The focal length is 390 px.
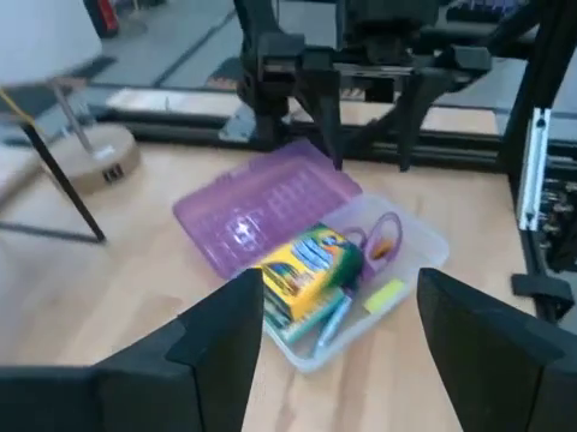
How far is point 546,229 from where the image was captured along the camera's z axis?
1.957ft

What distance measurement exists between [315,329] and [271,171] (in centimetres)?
24.9

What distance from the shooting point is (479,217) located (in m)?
0.491

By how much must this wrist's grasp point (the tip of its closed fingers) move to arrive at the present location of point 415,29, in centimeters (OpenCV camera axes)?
(7.4, -15.2, 16.1)

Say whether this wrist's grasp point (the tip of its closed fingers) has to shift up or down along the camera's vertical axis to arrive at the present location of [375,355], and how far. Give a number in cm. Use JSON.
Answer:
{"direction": "down", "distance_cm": 11.5}

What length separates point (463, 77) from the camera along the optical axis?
0.298 meters

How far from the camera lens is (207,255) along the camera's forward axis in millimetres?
453

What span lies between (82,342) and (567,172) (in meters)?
0.644

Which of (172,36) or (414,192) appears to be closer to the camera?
(414,192)

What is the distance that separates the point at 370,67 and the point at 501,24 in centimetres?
24.8

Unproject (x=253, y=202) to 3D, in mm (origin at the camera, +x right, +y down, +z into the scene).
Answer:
(-47, -18, 525)

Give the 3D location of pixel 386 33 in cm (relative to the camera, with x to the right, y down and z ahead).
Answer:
(7.3, -13.6, 28.6)

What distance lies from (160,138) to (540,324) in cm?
68.8

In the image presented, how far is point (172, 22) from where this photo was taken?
361.0 cm

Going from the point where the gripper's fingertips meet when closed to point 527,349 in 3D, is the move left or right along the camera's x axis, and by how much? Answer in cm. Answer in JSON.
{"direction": "right", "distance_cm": 2.3}

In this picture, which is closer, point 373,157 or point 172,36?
point 373,157

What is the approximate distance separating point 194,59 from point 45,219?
2.685 meters

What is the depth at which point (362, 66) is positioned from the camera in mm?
302

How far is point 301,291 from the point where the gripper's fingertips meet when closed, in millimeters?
277

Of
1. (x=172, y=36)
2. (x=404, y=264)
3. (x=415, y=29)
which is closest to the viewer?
(x=415, y=29)

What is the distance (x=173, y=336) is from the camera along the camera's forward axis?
0.225ft

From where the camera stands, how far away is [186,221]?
48.0 centimetres

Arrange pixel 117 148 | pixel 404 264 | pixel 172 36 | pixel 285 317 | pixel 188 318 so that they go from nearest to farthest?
pixel 188 318, pixel 285 317, pixel 404 264, pixel 117 148, pixel 172 36

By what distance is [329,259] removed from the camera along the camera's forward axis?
1.322ft

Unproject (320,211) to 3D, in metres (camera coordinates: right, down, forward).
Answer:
(0.043, -0.005, 0.515)

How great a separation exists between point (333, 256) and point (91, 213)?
36.9cm

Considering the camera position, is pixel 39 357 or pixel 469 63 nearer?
pixel 469 63
